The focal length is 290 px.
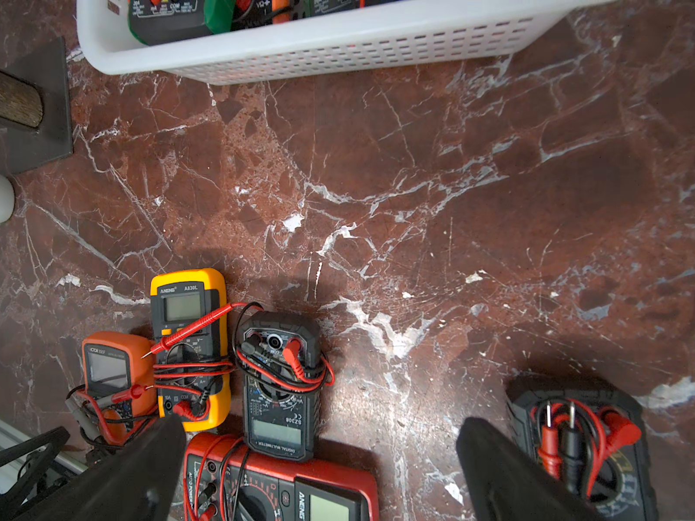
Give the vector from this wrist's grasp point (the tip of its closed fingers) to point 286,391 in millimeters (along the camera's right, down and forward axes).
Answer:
(-41, 47, 135)

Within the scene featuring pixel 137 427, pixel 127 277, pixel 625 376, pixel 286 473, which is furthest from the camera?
pixel 127 277

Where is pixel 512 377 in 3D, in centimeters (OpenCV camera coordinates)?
(12.1, 8.1, 23.0)

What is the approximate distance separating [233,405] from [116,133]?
330 mm

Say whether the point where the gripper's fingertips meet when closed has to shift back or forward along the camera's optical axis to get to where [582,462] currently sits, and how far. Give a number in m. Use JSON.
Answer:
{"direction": "forward", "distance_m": 0.081}

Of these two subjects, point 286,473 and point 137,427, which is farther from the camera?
point 137,427

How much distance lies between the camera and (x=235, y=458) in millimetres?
258

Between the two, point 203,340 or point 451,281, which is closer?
point 451,281

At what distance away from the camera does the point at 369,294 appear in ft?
0.838

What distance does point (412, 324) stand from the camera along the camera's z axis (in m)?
0.247

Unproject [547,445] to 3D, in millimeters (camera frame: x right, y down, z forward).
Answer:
(118, 103, 187)

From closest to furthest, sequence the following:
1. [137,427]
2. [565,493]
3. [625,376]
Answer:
[565,493]
[625,376]
[137,427]

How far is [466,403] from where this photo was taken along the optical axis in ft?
0.783

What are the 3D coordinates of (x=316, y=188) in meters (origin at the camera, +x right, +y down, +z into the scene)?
(-0.030, -0.061, 0.265)

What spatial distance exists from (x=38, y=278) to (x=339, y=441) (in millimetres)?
472

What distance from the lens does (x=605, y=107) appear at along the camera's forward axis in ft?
0.692

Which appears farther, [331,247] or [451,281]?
[331,247]

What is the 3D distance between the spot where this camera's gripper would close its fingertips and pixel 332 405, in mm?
188

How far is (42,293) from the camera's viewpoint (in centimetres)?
37.9

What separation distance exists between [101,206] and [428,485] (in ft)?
1.488

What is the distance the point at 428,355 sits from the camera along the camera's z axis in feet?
0.804

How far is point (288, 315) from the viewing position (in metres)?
0.240

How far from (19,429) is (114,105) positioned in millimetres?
486

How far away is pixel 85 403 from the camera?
297 millimetres

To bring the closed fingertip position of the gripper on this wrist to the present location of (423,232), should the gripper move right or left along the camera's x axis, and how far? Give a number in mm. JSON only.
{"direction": "right", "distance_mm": 68}

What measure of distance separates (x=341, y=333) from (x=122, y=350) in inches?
8.94

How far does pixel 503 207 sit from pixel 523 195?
0.047 ft
